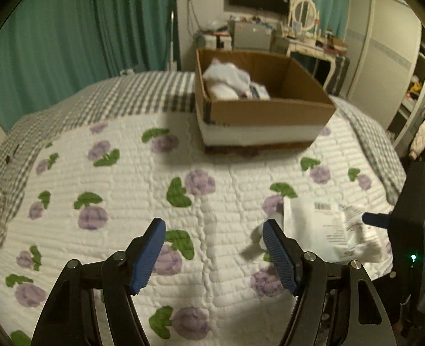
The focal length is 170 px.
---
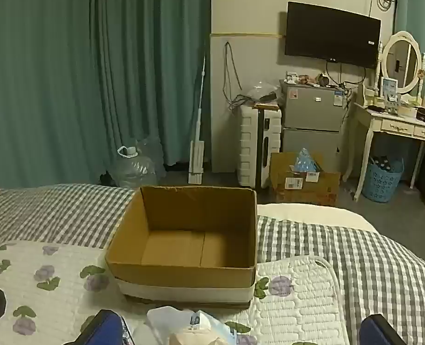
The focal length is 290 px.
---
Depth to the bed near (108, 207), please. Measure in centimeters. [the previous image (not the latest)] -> 20.5
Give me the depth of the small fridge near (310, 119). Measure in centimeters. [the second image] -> 182.6
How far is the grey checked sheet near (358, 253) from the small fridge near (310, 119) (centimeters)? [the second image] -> 149.8
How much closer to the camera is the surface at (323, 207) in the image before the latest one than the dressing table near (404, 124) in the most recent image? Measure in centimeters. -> 146.5
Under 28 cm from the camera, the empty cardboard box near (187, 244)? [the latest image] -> no
